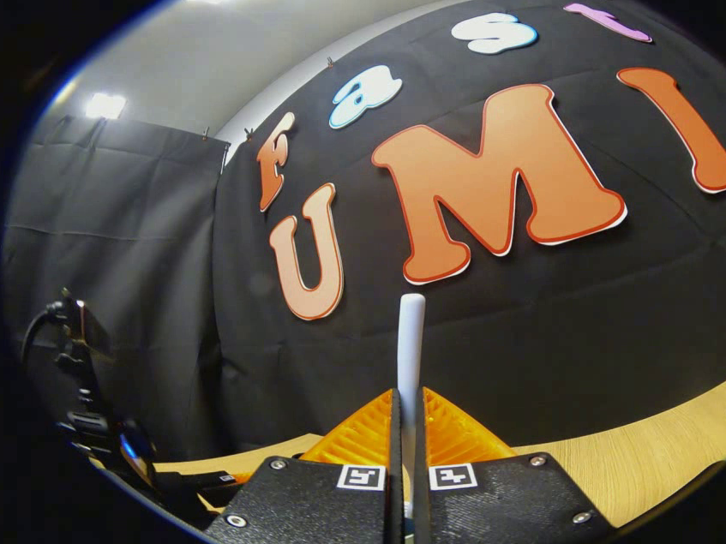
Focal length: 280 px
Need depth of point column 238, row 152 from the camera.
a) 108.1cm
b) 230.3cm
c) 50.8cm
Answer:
a
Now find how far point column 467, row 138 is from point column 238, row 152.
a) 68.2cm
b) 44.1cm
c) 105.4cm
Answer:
c
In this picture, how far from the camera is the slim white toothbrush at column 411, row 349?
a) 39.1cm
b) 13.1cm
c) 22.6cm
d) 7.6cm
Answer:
b
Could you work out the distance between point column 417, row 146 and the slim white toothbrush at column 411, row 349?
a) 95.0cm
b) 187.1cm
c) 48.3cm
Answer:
c
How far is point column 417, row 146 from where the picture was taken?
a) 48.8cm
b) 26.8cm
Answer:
a
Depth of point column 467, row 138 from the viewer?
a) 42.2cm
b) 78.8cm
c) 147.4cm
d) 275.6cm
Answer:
a
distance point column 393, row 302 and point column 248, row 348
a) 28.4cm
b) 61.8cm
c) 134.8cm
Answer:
b
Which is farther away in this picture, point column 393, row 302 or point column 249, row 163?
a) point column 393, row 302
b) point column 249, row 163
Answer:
b
